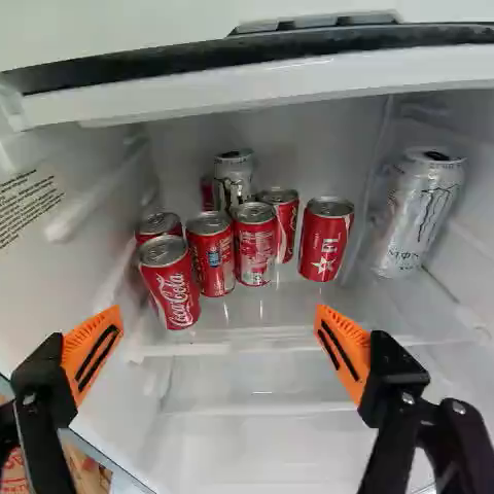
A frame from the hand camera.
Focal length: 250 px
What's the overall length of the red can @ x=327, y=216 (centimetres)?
11.1cm
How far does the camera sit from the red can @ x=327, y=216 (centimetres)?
28.2cm
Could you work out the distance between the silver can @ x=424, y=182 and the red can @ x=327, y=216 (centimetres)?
9.7cm
